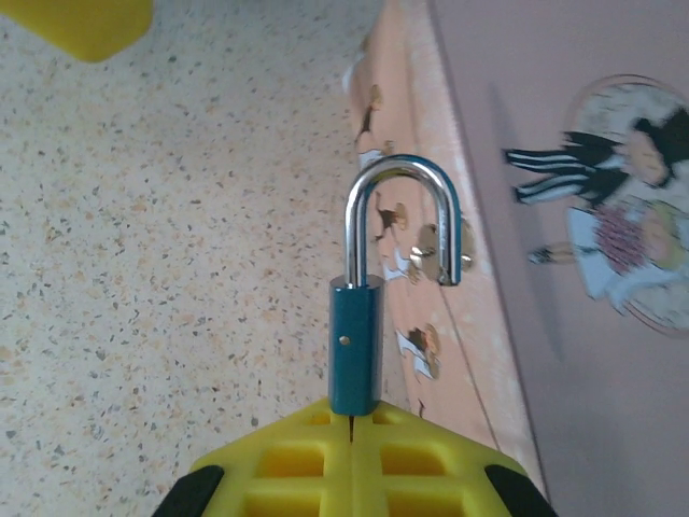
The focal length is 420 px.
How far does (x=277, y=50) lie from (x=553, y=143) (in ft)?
0.492

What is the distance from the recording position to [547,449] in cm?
13.8

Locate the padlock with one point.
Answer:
[356,346]

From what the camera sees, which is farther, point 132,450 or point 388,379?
point 388,379

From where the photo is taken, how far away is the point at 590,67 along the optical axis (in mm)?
180

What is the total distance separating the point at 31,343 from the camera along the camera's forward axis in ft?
0.541

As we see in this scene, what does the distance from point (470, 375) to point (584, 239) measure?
2.67 inches

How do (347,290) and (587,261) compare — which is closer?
(347,290)

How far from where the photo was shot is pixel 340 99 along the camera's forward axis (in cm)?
23.4

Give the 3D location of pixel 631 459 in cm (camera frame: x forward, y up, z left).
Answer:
(14.9, -7.0, -10.2)

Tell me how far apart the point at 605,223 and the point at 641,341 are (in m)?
0.048

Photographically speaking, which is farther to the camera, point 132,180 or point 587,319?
point 132,180

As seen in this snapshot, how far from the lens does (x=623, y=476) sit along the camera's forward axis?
147 millimetres

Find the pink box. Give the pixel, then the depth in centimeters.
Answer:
(581, 355), 15.0 centimeters

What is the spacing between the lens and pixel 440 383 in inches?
7.21

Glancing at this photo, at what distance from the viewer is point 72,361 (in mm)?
168

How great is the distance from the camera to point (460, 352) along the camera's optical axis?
16.7 centimetres

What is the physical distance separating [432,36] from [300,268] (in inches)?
4.55

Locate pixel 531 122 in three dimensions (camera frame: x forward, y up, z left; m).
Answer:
(0.162, 0.054, -0.072)
